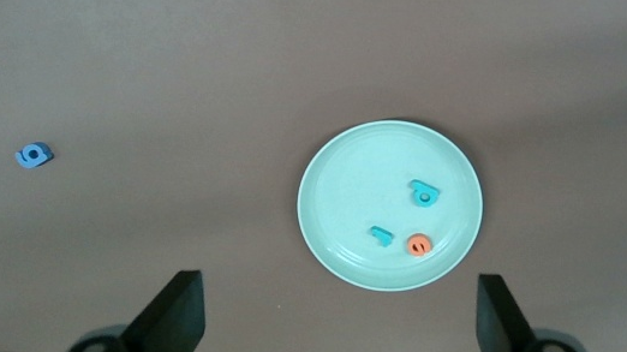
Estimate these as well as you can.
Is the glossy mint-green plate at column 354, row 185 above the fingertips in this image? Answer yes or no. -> yes
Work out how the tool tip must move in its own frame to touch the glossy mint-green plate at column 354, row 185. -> left: 8 millimetres, down: 59 millimetres, forward: 347 millimetres
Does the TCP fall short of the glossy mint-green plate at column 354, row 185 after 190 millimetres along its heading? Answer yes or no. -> yes
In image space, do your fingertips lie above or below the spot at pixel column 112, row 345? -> above
